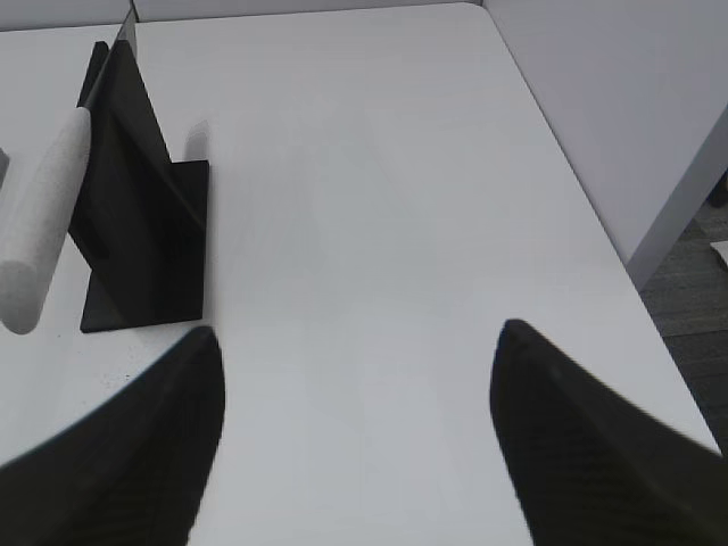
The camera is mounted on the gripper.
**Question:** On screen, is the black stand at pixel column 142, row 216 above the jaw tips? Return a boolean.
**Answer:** True.

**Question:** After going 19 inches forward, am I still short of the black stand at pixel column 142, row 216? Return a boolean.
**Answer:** false

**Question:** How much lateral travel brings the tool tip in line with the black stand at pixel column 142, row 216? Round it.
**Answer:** 6 inches to the left, roughly.

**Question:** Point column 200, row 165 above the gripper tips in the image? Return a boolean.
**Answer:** True.

